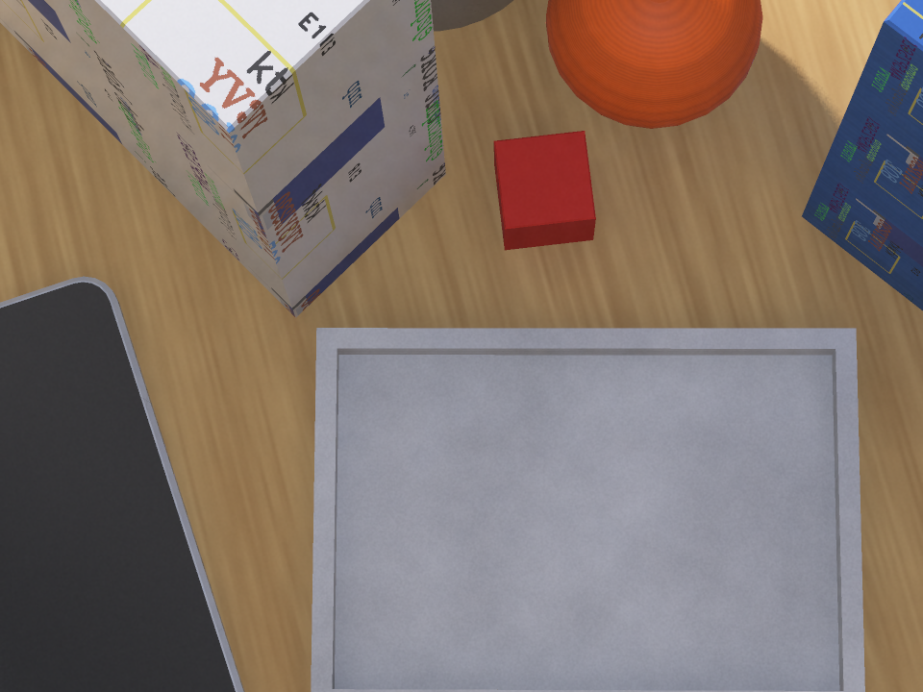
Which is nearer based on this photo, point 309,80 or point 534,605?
point 309,80

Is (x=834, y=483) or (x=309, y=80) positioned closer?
(x=309, y=80)

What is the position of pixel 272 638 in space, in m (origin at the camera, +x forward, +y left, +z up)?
(0.759, 0.052, -0.081)

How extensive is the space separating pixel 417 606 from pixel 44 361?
4.94 inches

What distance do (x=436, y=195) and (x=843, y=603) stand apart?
0.536ft

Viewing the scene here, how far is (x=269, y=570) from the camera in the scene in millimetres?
763

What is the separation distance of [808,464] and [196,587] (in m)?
0.173

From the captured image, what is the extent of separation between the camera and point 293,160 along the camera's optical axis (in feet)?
2.127

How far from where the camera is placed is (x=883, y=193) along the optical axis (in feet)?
2.333

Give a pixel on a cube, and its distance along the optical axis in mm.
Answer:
(544, 190), 758 mm

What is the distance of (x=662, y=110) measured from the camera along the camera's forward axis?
0.750 m

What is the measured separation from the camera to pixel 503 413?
76.8cm

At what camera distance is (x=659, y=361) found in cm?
77.0

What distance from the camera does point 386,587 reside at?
75.9 cm

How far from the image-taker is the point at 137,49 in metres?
0.606

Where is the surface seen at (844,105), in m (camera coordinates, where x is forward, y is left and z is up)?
(0.788, -0.110, 0.069)

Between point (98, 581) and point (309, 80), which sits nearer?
point (309, 80)

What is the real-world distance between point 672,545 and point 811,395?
0.190 ft
